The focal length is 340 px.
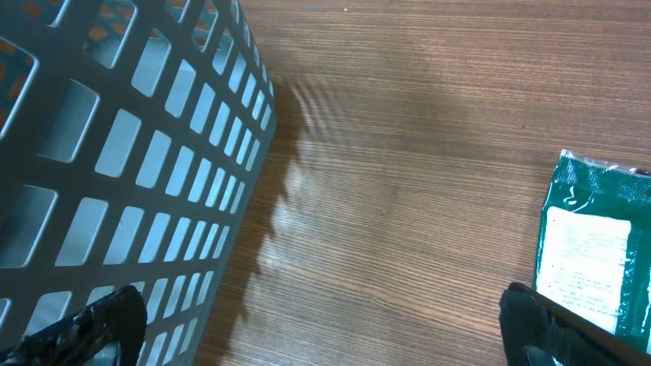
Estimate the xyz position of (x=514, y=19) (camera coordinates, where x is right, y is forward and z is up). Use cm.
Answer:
(17.6, 31.5, 15.2)

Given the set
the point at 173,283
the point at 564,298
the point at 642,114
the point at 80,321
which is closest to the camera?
the point at 80,321

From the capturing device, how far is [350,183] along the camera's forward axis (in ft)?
1.016

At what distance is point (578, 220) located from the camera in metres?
0.255

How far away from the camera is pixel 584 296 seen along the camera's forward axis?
241 millimetres

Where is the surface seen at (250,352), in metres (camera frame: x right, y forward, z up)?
(-0.064, 0.292, -0.146)

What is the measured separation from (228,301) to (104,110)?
0.727 ft

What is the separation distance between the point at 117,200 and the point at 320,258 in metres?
0.185

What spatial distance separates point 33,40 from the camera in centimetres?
10.2

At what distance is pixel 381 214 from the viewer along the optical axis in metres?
0.297

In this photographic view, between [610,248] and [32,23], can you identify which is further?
[610,248]

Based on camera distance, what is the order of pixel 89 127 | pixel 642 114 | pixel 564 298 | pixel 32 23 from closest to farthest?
pixel 32 23 → pixel 89 127 → pixel 564 298 → pixel 642 114

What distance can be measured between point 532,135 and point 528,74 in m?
0.057

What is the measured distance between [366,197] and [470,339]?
0.138m

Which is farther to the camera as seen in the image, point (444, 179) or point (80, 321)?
point (444, 179)

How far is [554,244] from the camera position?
0.834 ft

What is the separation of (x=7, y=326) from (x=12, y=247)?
0.283 m

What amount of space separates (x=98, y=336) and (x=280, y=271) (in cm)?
23.7

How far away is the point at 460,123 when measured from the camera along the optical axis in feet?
0.991

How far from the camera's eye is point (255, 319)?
0.979 ft

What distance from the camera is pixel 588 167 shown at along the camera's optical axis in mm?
263

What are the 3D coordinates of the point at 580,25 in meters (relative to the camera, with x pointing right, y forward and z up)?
(0.226, 0.301, 0.140)

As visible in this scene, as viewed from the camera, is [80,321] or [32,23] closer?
[80,321]
